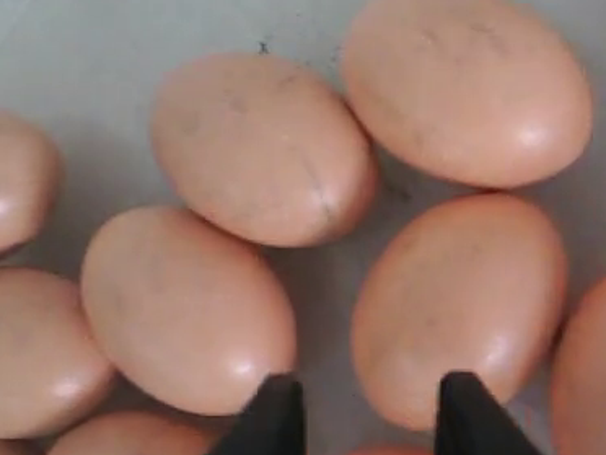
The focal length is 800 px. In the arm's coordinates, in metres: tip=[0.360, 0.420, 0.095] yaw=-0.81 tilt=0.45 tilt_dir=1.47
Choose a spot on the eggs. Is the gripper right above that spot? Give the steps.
Eggs: at (463, 80)
Where the gripper would land: (429, 373)
Offset right in the picture ≈ 0.005 m
Offset up in the picture ≈ 0.059 m
Picture right, in the arm's axes = (cos(yaw), sin(yaw)) = (cos(-0.81), sin(-0.81)) = (0.689, -0.724)
Picture up, in the arm's axes = (-sin(yaw), cos(yaw)) = (0.724, 0.689)
Move = offset right * picture right + offset up * picture up = 0.005 * (0.689, -0.724) + 0.059 * (0.724, 0.689) = (0.046, 0.037) m
Target = tip + move = (0.360, 0.420) + (0.046, 0.037) = (0.406, 0.457) m
Distance to move = sqrt(0.046^2 + 0.037^2) = 0.059 m
Lined up (within 0.02 m)? 0.059 >= 0.02, so no
